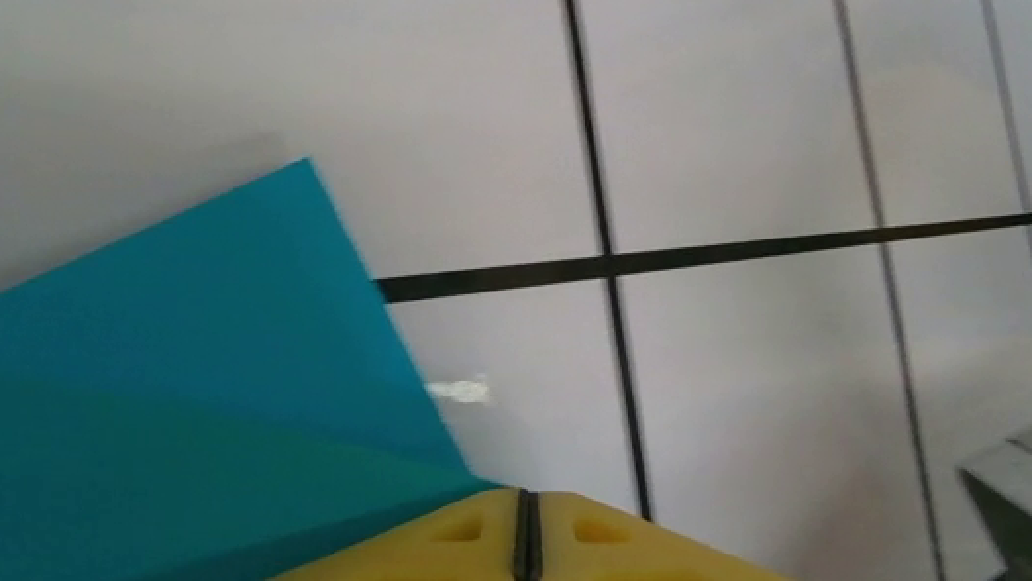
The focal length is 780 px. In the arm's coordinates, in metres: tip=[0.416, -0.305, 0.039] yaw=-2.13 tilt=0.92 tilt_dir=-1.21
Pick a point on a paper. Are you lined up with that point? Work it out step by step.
Paper: pixel (130, 415)
Spot straight below the gripper: (416, 507)
Offset right in the image: about -0.042 m
Offset up in the image: about 0.013 m
Image right, in the arm's axes = (cos(yaw), sin(yaw)) = (cos(-2.13), sin(-2.13)) = (-0.531, -0.848)
Image up, in the arm's axes = (-sin(yaw), cos(yaw)) = (0.848, -0.531)
Move = offset right * image right + offset up * image up = -0.042 * (-0.531, -0.848) + 0.013 * (0.848, -0.531) = (0.033, 0.029) m
Goal = tip + move = (0.416, -0.305) + (0.033, 0.029) = (0.449, -0.276) m
Length of the move = sqrt(0.033^2 + 0.029^2) = 0.044 m
Lined up (within 0.02 m)? 0.044 >= 0.02, so no
